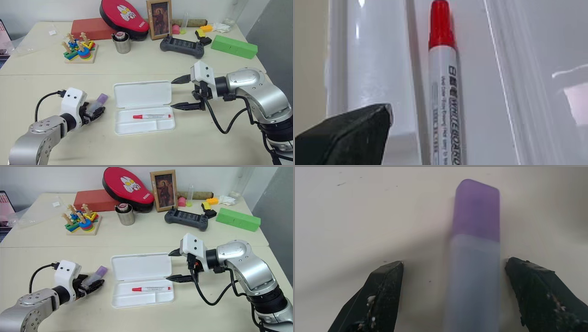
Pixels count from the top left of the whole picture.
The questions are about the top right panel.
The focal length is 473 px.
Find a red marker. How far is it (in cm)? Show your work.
Pixel: (444, 126)
Opposite edges: (430, 129), (460, 129)
Apparent size = 460 − 430 = 30 px
Physical size ≈ 1.4 cm
Distance = focal length × physical size ÷ apparent size = 473 × 1.4 ÷ 30 = 22.1 cm
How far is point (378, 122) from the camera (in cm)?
9.4
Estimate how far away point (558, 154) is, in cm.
21.6
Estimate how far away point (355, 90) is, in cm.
23.6
